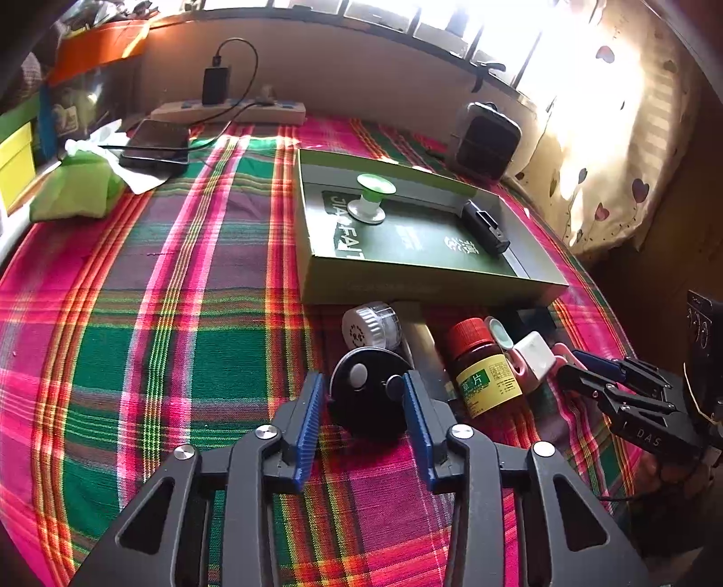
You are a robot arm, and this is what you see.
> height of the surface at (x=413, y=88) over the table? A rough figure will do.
4 inches.
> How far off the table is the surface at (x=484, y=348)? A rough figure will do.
1 inch.
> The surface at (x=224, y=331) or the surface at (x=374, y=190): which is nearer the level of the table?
The surface at (x=224, y=331).
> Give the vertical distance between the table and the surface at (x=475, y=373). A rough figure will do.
1 inch.
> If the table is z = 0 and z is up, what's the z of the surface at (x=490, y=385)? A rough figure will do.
1 inch.
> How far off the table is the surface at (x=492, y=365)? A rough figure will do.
1 inch.
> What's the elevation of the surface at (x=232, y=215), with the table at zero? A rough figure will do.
0 inches.
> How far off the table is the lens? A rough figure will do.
5 inches.
